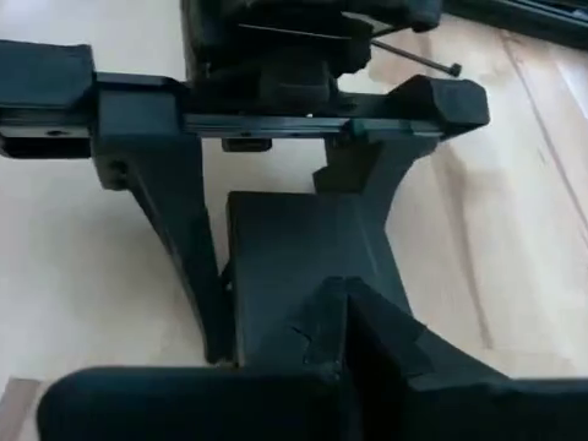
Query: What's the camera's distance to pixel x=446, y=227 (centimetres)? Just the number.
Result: 18.1
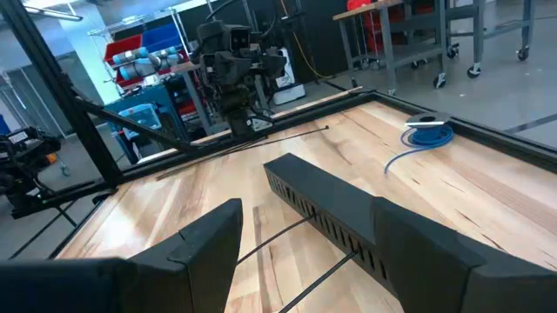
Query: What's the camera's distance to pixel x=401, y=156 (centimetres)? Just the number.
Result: 44.7
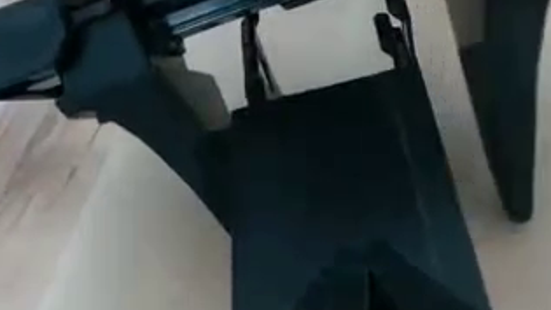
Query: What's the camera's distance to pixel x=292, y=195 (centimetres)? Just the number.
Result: 13.3
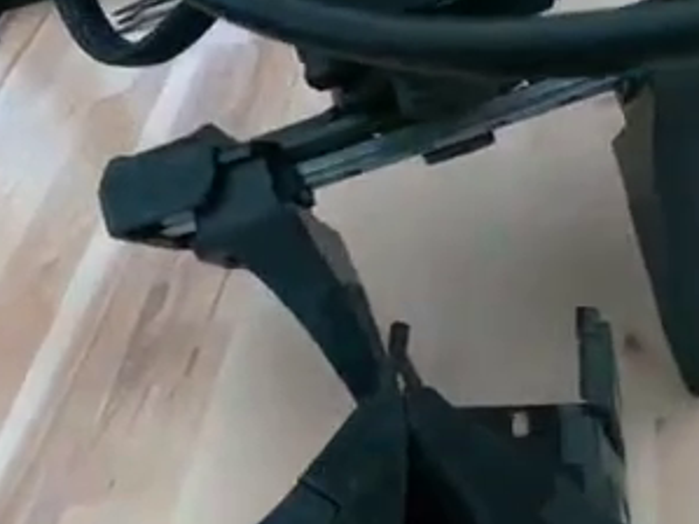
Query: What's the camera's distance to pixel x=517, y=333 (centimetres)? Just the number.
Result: 22.2
